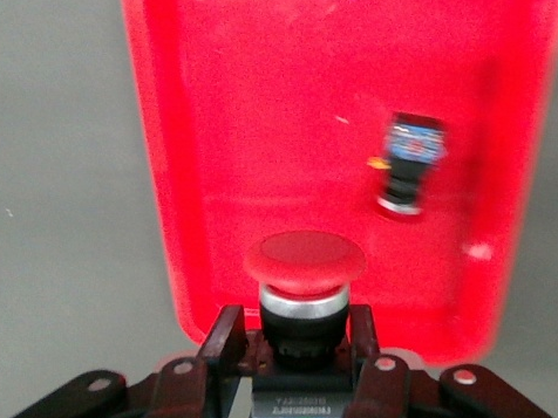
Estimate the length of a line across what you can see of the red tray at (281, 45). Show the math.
Real span ≈ 27.2 cm
Edge pixels: (146, 143), (535, 147)
Apparent span = √((535 - 146)² + (147 - 143)²) = 389 px
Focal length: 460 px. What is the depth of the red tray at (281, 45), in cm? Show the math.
Depth = focal length × real span / apparent span = 460 × 27.2 / 389 = 32.2 cm
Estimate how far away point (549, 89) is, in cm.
31.0
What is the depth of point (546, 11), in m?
0.268
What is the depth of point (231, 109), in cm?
33.0
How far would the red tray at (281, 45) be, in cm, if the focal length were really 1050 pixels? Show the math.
Depth = focal length × real span / apparent span = 1050 × 27.2 / 389 = 73.4 cm
